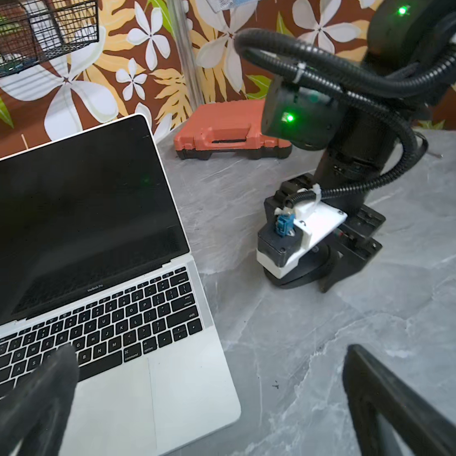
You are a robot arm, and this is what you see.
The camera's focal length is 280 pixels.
The laptop is at a depth of 36.0 cm.
The left/right gap between the gripper fingers and the laptop measures 20.3 cm to the left.
